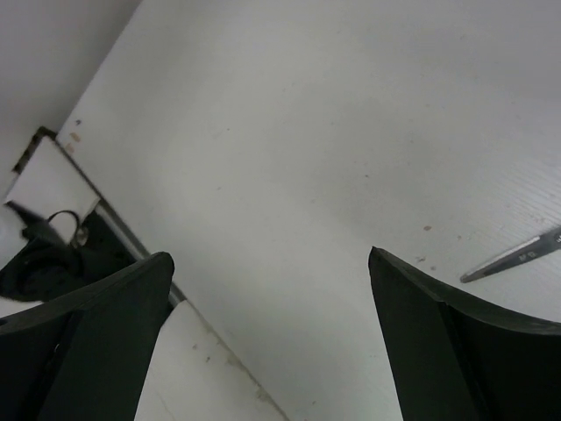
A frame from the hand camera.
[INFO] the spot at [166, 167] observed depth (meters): 0.430
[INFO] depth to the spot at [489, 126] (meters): 0.282
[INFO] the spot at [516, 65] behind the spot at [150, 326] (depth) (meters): 0.158
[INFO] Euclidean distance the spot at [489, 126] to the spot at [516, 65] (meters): 0.056
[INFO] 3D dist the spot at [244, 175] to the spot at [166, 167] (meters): 0.117
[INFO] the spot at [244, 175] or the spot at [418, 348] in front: spot at [418, 348]
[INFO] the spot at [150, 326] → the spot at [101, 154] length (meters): 0.441
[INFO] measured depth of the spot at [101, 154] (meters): 0.491
